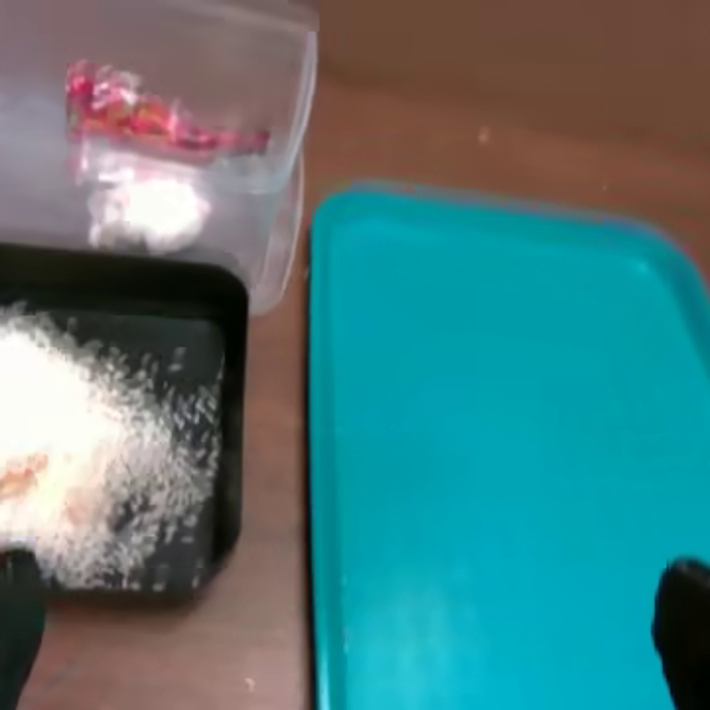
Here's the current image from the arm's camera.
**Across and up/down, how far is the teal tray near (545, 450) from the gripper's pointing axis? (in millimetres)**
115 to the right and 146 down

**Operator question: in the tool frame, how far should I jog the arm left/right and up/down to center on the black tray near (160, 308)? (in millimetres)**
114 to the left and 68 down

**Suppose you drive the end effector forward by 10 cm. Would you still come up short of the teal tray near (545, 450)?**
Yes.

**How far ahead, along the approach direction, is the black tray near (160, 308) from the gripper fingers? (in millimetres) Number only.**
281

